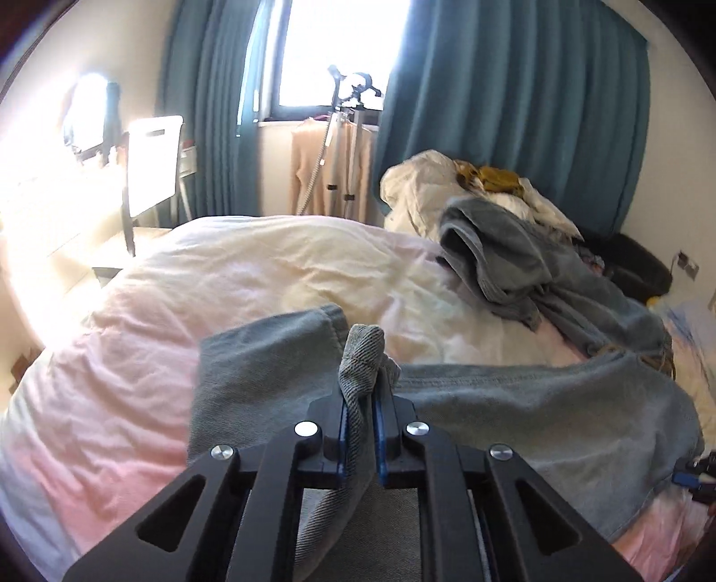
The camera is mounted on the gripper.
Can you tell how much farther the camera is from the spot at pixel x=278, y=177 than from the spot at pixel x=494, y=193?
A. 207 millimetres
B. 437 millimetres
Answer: B
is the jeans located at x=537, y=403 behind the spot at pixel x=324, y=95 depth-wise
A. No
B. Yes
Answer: A
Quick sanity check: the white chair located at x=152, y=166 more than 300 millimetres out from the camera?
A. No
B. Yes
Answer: B
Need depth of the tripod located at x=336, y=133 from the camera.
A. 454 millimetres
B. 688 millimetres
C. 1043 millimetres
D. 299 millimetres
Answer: C
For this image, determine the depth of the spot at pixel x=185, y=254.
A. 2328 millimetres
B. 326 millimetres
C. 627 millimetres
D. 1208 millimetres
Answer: B
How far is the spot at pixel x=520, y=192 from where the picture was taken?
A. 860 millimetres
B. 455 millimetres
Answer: A
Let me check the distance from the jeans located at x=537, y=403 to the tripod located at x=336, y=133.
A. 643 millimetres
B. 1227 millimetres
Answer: B
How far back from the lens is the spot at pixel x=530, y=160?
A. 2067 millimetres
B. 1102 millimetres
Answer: B
